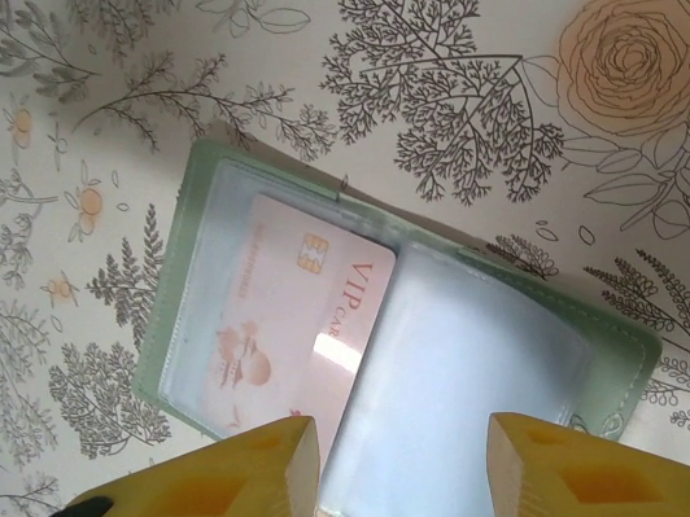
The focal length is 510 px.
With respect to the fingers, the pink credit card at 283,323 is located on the left.
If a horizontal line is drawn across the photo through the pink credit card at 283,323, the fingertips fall below it.
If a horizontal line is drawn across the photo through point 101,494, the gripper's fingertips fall above it.
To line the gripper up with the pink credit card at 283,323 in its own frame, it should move 39 millimeters left and 24 millimeters down.
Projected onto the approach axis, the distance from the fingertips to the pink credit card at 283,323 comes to 73 millimeters.
